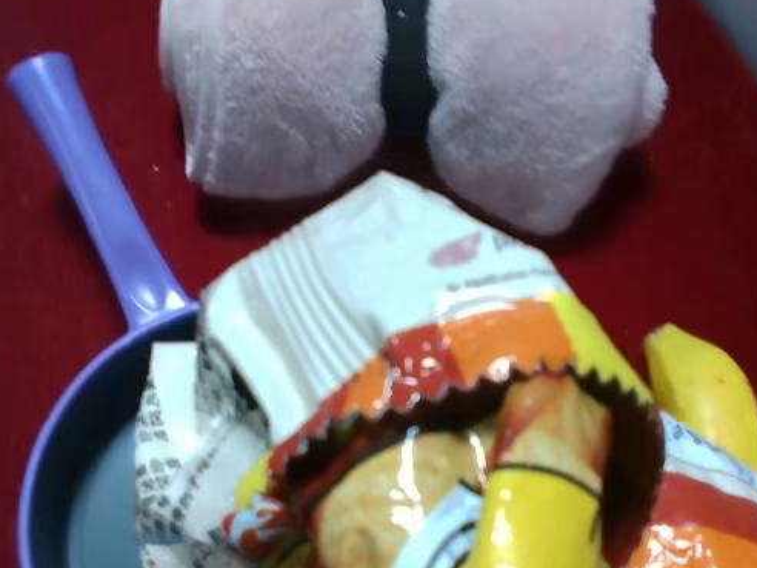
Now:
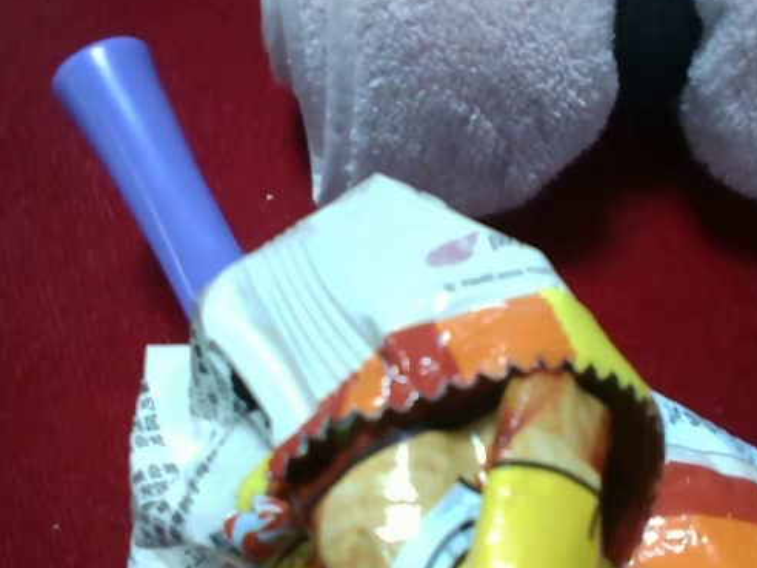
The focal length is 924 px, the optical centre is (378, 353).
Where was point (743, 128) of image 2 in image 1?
[457, 160]
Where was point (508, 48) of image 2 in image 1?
[314, 93]
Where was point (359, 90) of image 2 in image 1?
[220, 106]
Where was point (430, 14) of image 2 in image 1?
[265, 67]
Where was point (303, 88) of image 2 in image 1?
[184, 99]
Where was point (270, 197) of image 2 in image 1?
[155, 169]
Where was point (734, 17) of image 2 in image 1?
[449, 91]
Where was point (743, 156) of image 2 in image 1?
[460, 176]
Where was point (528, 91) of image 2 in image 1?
[326, 121]
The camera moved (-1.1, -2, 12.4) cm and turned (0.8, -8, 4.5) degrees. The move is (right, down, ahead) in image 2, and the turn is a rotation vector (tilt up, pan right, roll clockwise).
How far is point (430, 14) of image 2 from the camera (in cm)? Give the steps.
Same point in image 1: (265, 67)
Lens distortion: small
With the camera's turn undone = (265, 67) rotated by (-0.8, 8, -4.5) degrees = (373, 88)
Parallax in y = 88 - 14 = 74 px
Pixels from centre = 88 - 353 = -265 px
Depth = (focal length * move down - pixels from centre * move ahead) / parallax = (924 * (-2) - (-265) * 12.4) / 74 = (-1848 - (-3286)) / 74 = 1438 / 74 = 19.4 cm
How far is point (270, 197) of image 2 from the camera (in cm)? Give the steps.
Same point in image 1: (155, 169)
Lens distortion: small
With the camera's turn undone = (155, 169) rotated by (-0.8, 8, -4.5) degrees = (275, 199)
Parallax in x = 275 - 270 = 5 px, too small to triangulate
Depth: about 25.9 cm
